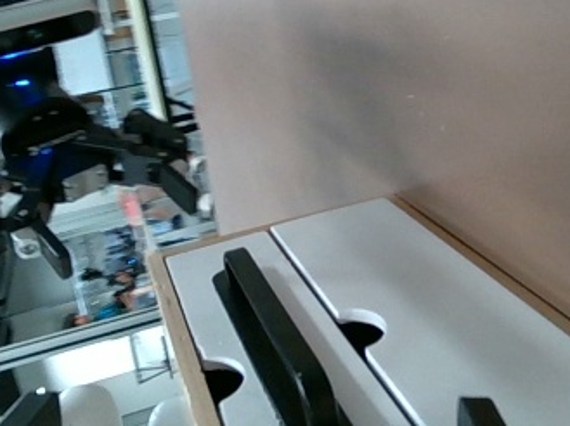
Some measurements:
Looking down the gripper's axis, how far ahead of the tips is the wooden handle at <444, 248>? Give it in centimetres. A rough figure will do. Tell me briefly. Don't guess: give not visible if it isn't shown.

not visible

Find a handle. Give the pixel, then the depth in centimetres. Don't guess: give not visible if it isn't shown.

<290, 373>, 30 cm

